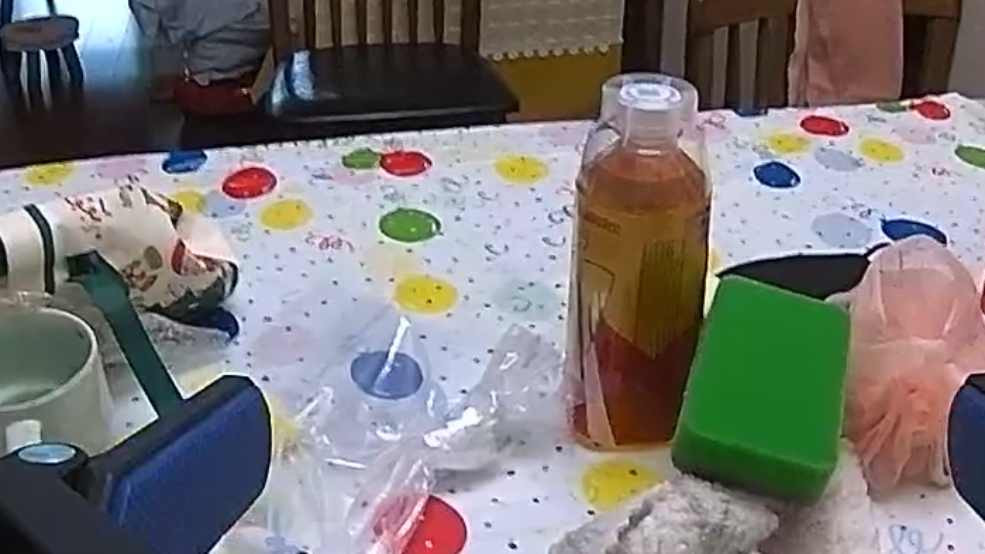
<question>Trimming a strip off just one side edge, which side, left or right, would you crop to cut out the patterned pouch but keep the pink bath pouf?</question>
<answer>Left</answer>
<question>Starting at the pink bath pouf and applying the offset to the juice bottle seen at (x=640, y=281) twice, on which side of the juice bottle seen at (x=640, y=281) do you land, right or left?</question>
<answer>Left</answer>
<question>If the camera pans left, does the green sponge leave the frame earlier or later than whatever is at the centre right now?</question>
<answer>Earlier</answer>
